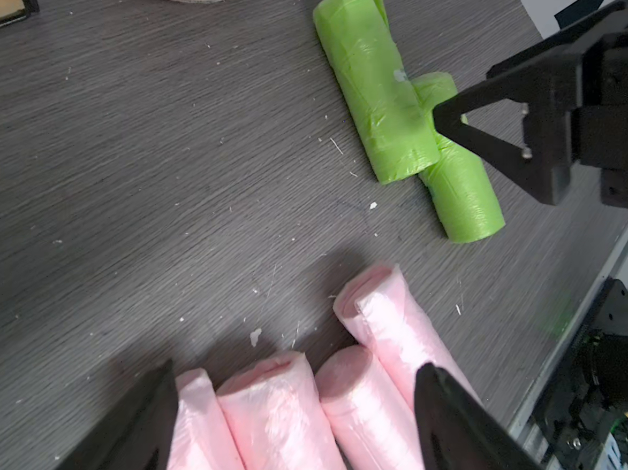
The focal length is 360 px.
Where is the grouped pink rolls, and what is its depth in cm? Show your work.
Pixel: (282, 433)
Edges: (244, 464), (332, 432)
Size in pixels = √((332 − 244)² + (464 − 432)²) = 94 px
Physical size ≈ 5.2 cm
Distance from the camera = focal length × physical size / size in pixels = 360 × 5.2 / 94 = 19.9 cm
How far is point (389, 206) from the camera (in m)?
0.312
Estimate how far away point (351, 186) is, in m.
0.300
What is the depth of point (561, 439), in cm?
31.3
